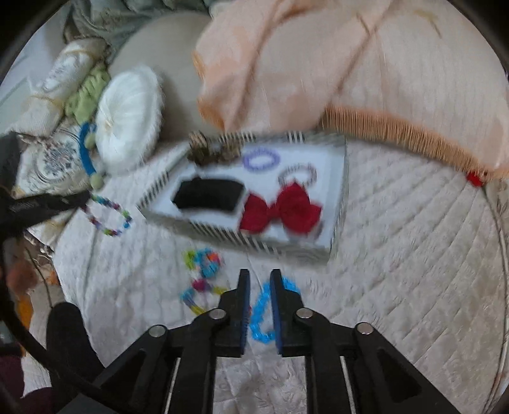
I'm wondering how far the peach fringed blanket at (258, 60) is from the black pouch at (197, 193).
A) 49.6 centimeters B) 31.3 centimeters C) 19.7 centimeters
=> B
From this photo, how wide is the black pouch at (197, 193)?
A) 4.7 centimeters B) 2.5 centimeters
=> A
the depth at the red bow at (299, 216)?
A) 12.1 centimeters B) 22.5 centimeters C) 41.8 centimeters D) 77.7 centimeters
=> B
